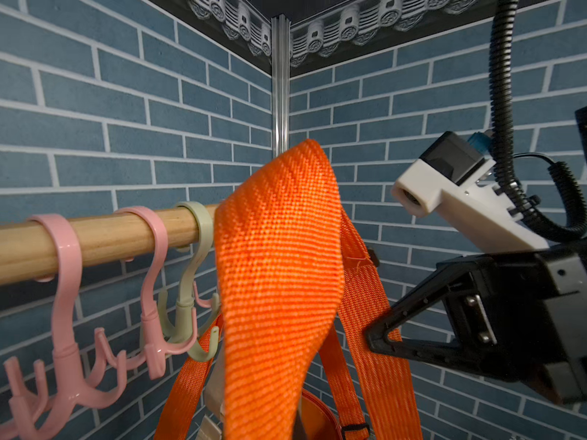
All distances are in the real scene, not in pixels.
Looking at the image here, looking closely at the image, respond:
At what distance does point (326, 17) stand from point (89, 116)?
1.735 ft

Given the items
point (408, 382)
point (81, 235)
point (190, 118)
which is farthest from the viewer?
point (190, 118)

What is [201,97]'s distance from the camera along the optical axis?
447mm

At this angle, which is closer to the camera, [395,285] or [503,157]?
[503,157]

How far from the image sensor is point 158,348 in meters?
0.164

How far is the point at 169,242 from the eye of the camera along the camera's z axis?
0.174 m

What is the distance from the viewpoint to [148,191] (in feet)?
1.216

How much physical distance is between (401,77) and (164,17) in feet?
1.436

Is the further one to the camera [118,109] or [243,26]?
[243,26]

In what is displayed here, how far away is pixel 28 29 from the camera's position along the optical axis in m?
0.246

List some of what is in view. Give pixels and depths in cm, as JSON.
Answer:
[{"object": "rail", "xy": [109, 239], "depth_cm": 13.9}]

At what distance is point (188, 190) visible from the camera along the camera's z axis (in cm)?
43.6

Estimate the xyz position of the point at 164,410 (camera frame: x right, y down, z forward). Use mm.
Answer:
(-135, 186, 235)

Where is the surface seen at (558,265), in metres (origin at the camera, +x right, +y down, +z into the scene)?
(0.129, 0.021, 0.133)

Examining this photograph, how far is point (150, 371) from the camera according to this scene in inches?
6.36

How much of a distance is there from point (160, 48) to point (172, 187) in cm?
19.6

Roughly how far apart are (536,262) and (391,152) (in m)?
0.452

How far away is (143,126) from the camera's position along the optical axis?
358 mm
